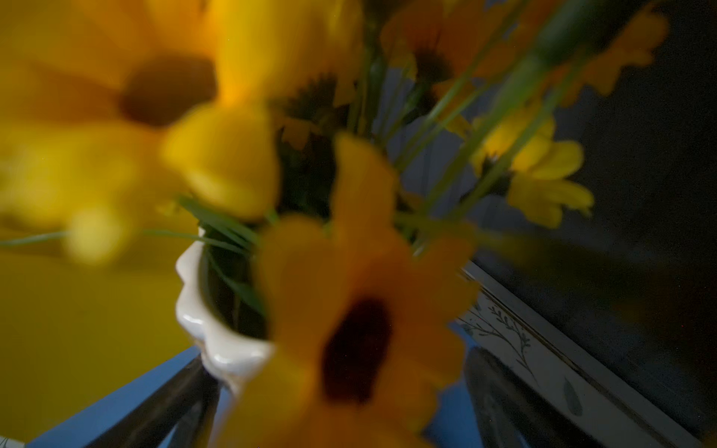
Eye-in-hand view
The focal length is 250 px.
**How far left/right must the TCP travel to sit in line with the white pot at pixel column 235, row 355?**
left: 1.2 inches

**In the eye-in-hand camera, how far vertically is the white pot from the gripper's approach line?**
up: 1.1 inches

